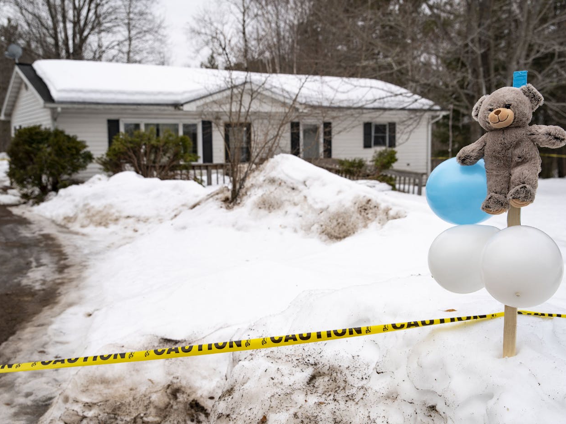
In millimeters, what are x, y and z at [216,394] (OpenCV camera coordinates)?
(-480, 1314, 3576)

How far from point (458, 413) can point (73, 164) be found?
49.4ft

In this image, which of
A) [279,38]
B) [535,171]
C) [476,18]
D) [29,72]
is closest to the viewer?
[535,171]

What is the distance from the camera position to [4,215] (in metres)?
13.0

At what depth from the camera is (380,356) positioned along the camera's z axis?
2.93 m

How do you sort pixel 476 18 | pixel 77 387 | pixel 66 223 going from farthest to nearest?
pixel 476 18 > pixel 66 223 > pixel 77 387

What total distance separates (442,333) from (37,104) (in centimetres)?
2044

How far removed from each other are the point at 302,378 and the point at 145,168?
12.6 meters

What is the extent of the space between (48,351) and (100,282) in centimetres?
226

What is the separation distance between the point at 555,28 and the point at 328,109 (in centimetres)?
789

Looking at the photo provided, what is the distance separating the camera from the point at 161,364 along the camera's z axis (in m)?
3.90

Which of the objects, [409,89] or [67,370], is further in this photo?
[409,89]

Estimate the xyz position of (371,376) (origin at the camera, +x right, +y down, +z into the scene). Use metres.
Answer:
(0.51, 0.95, 2.84)

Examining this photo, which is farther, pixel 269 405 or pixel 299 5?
pixel 299 5

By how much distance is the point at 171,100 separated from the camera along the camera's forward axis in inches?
716

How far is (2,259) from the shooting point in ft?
27.2

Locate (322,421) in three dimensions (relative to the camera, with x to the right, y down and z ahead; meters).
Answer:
(0.22, 1.17, 2.75)

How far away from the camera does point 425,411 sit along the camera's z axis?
2.48 m

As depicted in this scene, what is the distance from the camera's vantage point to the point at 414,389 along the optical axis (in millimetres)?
2580

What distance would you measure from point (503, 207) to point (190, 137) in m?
18.0

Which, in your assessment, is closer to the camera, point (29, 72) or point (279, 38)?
point (29, 72)

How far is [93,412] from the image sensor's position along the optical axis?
3.50 m

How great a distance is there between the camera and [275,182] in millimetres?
8871
